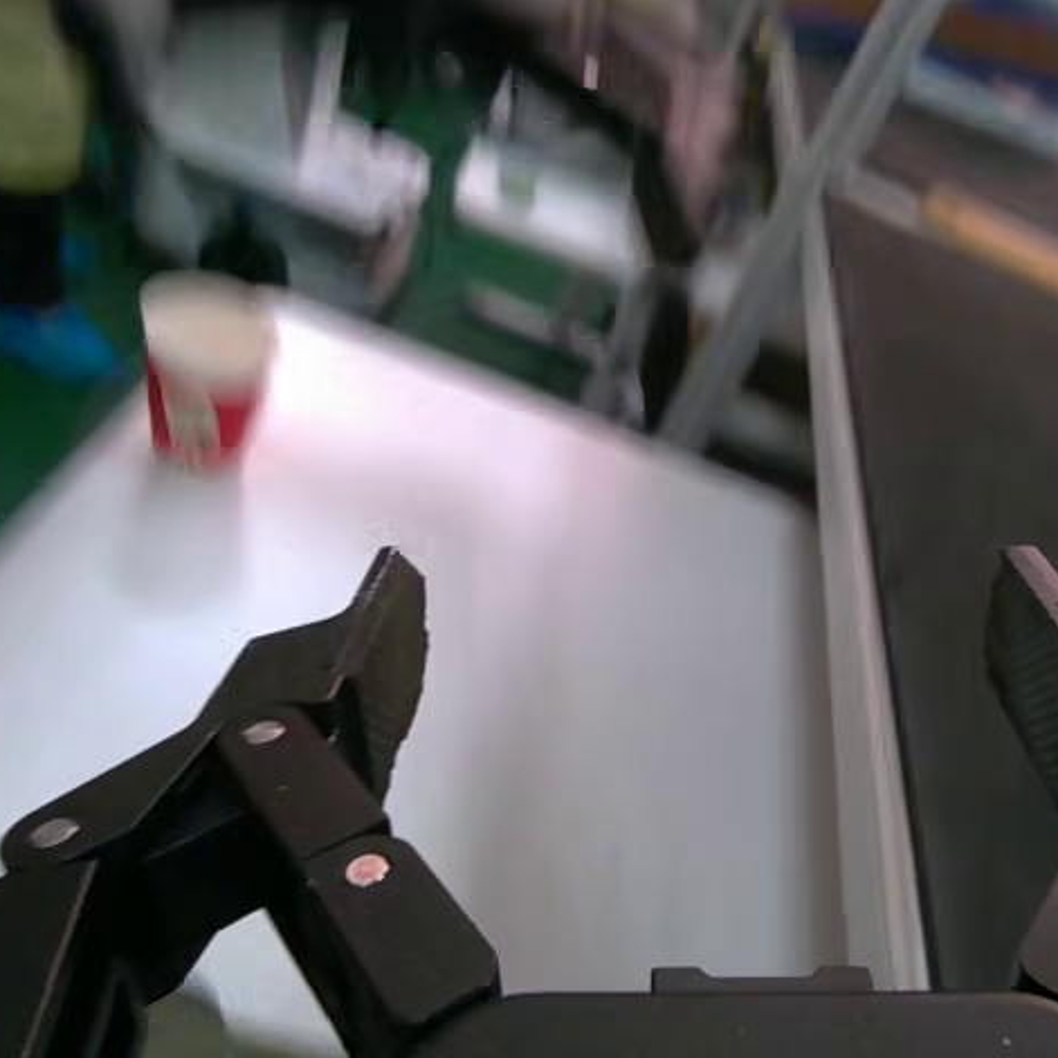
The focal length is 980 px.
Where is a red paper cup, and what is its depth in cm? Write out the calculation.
Pixel: (207, 315)
Opposite edges: (149, 374), (267, 364)
Size in pixels = √((267 - 149)² + (374 - 364)²) = 118 px
Real size ≈ 6.5 cm
Depth = focal length × real size / size in pixels = 980 × 6.5 / 118 = 54.0 cm
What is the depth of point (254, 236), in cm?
192.7
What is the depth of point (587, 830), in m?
0.53
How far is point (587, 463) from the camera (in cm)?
76.0
